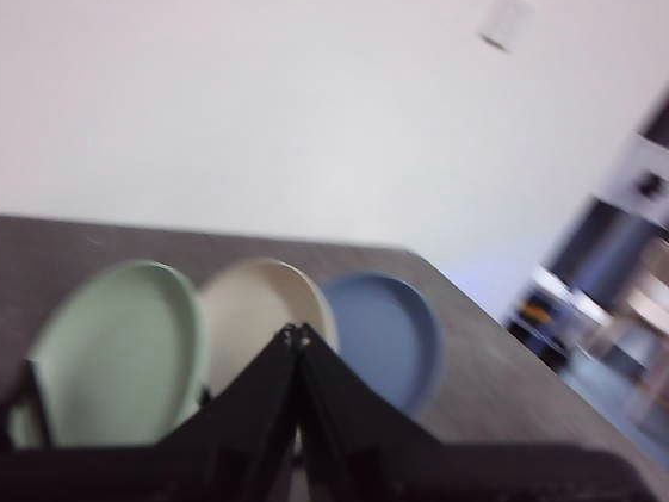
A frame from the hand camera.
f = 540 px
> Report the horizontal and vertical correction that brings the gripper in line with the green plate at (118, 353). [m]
left by 0.15 and down by 0.19
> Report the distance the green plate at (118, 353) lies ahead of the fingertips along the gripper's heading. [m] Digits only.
0.28
